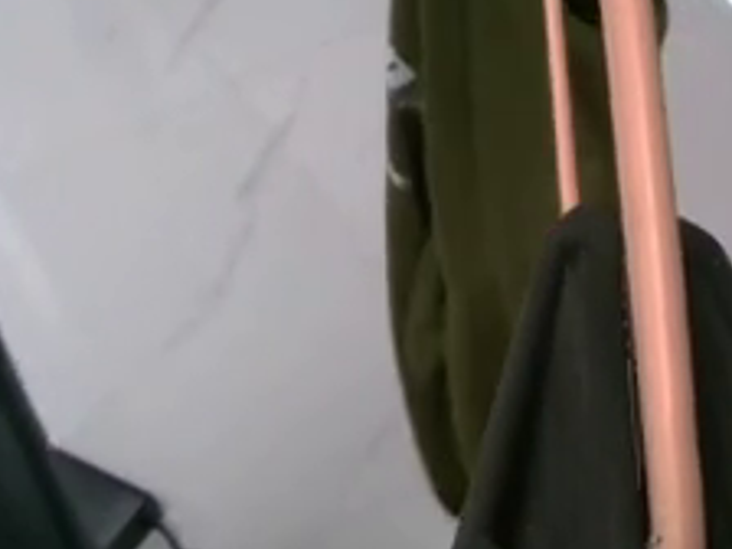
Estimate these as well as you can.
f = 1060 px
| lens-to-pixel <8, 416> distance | 0.5 m |
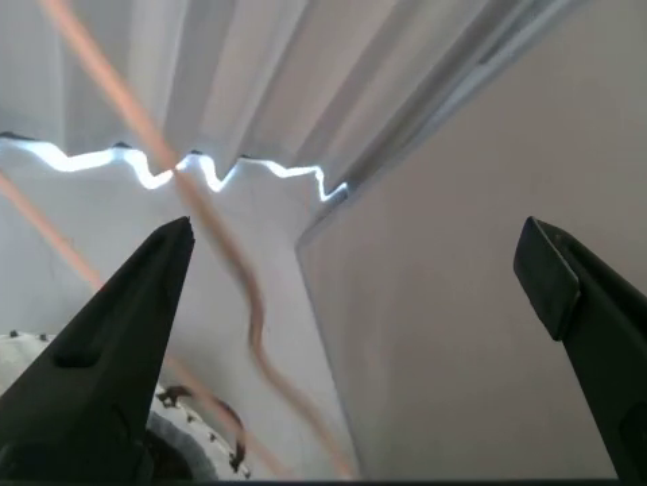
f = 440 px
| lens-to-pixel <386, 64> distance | 1.1 m |
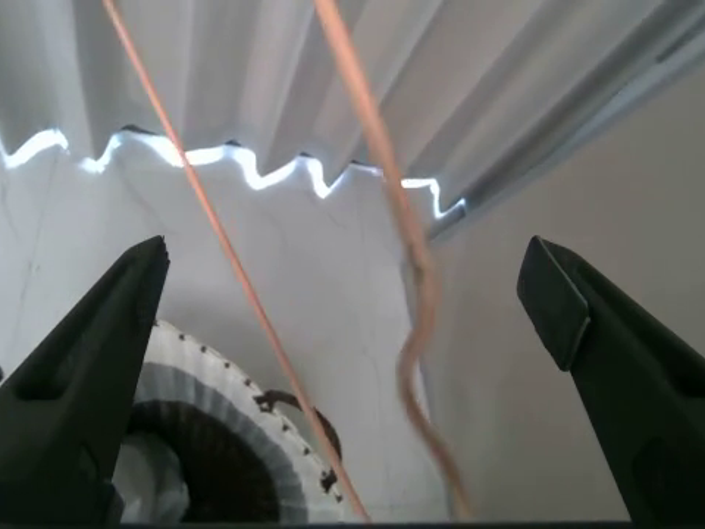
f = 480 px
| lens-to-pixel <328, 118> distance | 1.2 m |
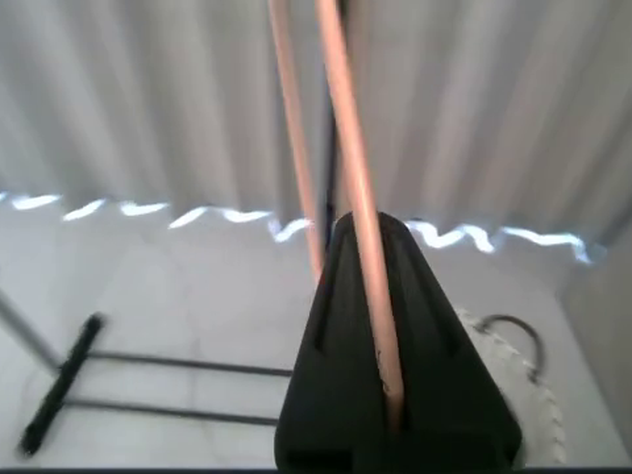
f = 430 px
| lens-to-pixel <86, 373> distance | 1.2 m |
